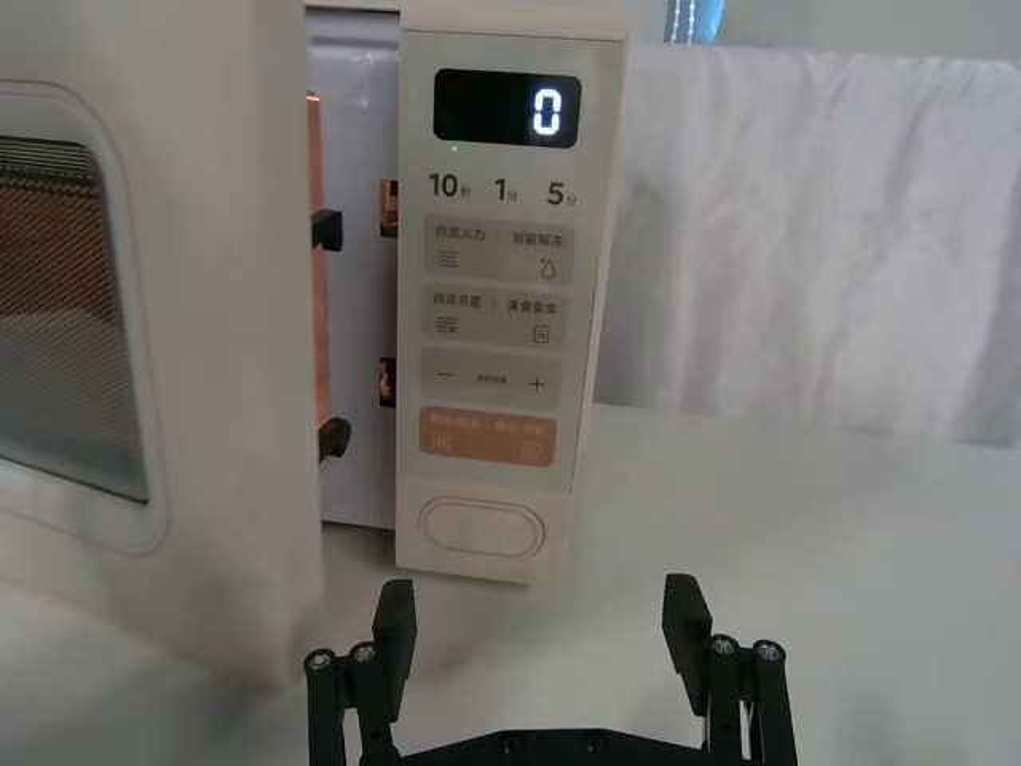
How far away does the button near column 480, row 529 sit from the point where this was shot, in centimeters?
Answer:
28.6cm
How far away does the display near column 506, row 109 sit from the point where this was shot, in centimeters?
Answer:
22.4cm
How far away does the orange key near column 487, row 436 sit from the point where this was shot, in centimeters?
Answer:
26.9cm
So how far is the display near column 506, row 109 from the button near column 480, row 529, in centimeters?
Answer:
17.6cm
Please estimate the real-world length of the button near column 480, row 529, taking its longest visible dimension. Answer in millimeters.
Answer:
56mm
